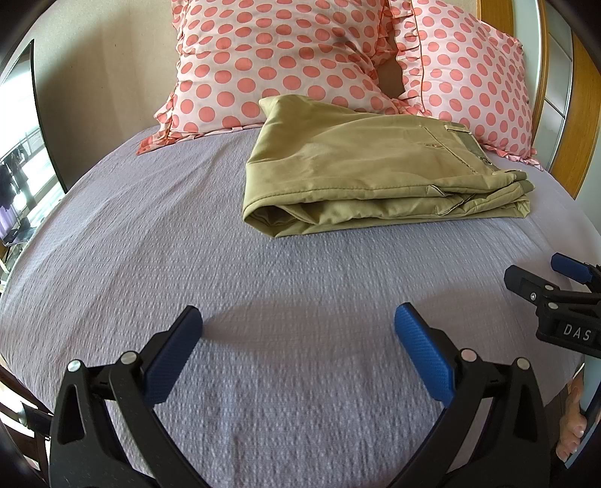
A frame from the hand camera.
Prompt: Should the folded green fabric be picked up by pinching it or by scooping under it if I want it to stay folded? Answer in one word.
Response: Scooping

Prompt: Check whether the distance from the camera to the lilac bedspread located at 188,244 is below 29 centimetres. Reply YES or NO.
Response: YES

Prompt: How much distance separates the camera from the spot at 108,209, in centimeters?
Response: roughly 18.7 centimetres

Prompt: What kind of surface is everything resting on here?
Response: Everything is resting on a bed covered with a textured greyish-lilac fabric.

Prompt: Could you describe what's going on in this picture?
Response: A folded olive-green garment or cloth lies on a greyish-lilac bed, in front of two pale pillows with coral polka dots. Black gripper fingers with blue pads reach in from the bottom of the view. Another similar gripper is visible at the right, with part of a person's hand below it.

Prompt: I need to know which is nearer the camera, the spot at 491,248 or the spot at 229,342.
Response: the spot at 229,342

Prompt: Taking depth into account, what's the distance between the lilac bedspread located at 188,244 and the spot at 192,214, in centimeters?
Response: roughly 3.5 centimetres

